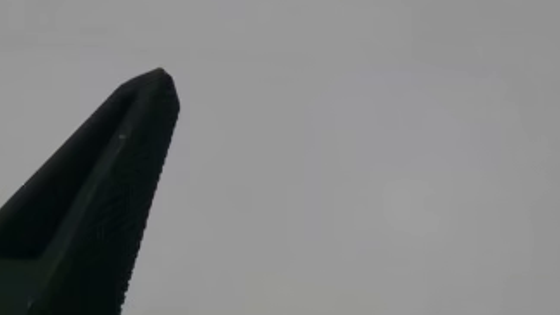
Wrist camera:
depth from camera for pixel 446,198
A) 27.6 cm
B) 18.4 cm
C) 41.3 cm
A

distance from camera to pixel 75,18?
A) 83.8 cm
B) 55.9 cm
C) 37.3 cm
C

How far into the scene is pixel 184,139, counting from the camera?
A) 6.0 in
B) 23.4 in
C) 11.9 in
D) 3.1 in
C

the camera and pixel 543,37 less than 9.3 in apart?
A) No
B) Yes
A

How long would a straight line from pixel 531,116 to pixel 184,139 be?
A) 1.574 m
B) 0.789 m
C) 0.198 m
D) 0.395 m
C

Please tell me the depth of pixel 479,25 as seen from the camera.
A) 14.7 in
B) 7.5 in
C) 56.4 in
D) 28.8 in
A

